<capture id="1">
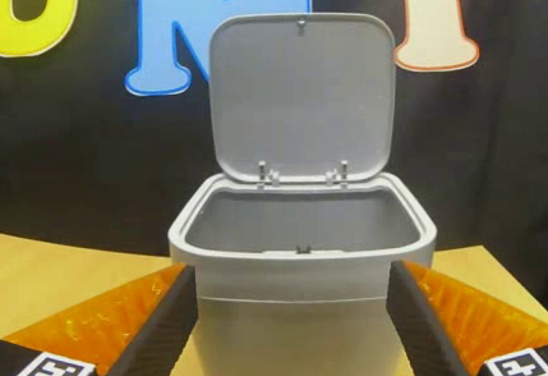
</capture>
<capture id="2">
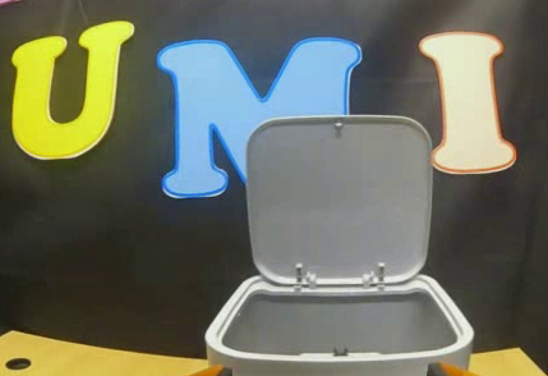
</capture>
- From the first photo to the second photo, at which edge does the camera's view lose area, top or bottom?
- bottom
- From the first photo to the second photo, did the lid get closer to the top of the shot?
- no
